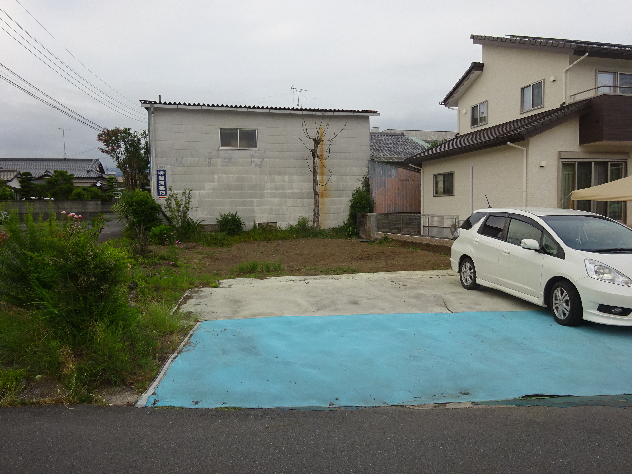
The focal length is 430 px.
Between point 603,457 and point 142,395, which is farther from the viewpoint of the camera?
point 142,395

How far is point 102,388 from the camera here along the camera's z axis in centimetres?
404

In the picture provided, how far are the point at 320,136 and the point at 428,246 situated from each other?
23.3ft

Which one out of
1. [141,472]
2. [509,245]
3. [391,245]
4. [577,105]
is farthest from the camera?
[391,245]

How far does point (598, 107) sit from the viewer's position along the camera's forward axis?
11.8 metres

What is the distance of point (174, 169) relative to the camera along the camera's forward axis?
55.7ft

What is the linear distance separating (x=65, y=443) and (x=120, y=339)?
1449 millimetres

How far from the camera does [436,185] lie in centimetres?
1697

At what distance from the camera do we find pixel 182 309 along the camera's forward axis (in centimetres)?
659

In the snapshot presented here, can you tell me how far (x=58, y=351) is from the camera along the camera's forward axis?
4.24 metres

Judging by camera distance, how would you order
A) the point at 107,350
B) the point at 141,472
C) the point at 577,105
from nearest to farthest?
1. the point at 141,472
2. the point at 107,350
3. the point at 577,105

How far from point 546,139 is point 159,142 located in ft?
44.2

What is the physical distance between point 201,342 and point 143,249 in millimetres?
6657

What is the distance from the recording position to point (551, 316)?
20.1 feet

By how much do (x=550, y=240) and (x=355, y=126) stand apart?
13245 mm

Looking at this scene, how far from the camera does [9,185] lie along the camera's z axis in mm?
37531

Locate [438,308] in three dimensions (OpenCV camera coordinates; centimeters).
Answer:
(187, 110, 659)

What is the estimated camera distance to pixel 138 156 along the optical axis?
2517cm

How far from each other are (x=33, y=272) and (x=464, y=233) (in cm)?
693

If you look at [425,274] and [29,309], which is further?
[425,274]

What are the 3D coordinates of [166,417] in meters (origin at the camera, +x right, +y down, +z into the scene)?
(-1.21, 1.46, 3.48)

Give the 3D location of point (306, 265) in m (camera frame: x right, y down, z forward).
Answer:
(-0.25, 0.74, 11.06)

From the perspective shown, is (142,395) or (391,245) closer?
(142,395)
